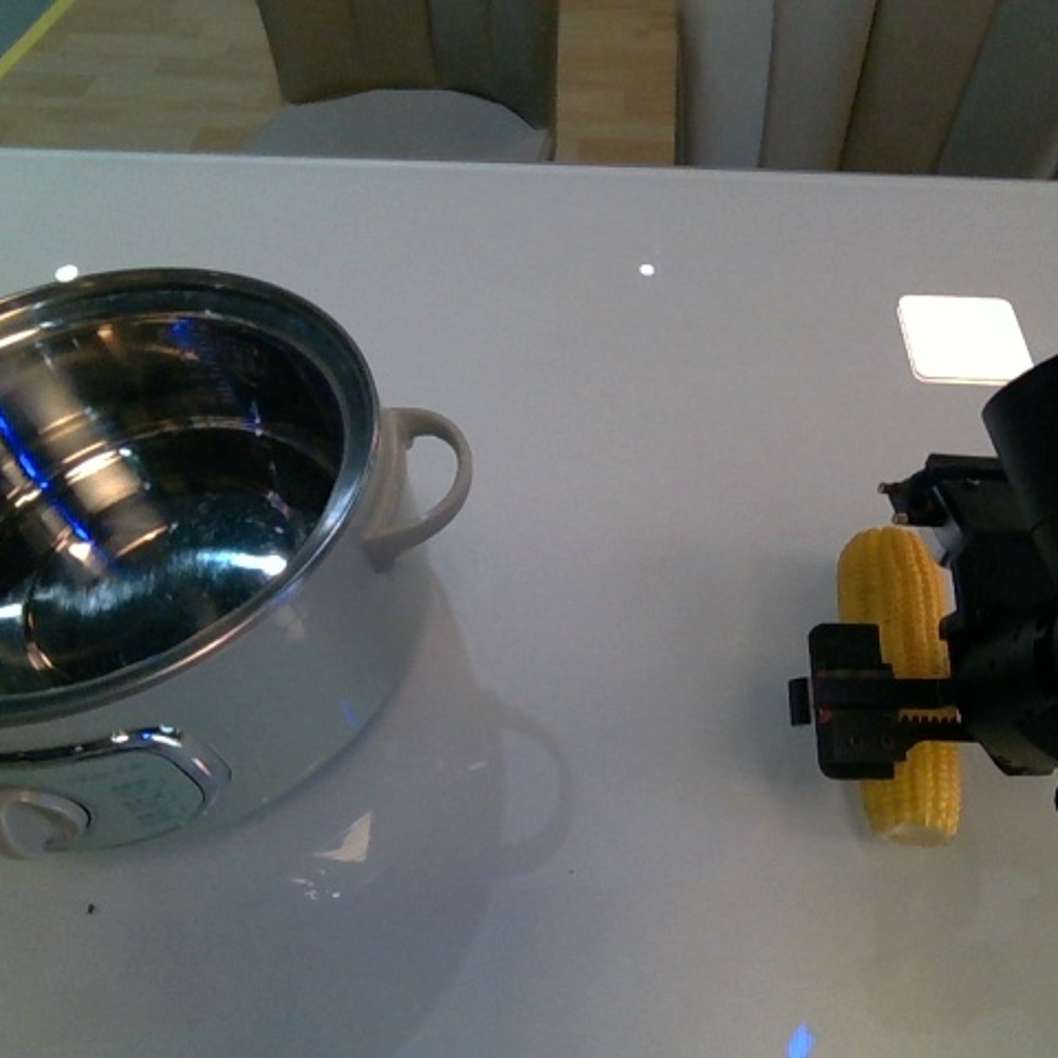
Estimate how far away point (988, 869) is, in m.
0.391
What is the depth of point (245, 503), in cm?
46.3
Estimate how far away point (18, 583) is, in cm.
42.3
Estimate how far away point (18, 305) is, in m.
0.400
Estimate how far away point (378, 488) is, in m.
0.350
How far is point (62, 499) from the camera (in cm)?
43.2
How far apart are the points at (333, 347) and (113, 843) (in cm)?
22.7
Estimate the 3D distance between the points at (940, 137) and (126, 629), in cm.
112.1
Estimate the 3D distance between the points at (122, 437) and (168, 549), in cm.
6.0
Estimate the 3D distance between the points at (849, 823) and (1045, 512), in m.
0.213
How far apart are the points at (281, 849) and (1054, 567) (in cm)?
31.5
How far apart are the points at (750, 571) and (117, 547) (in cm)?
36.0
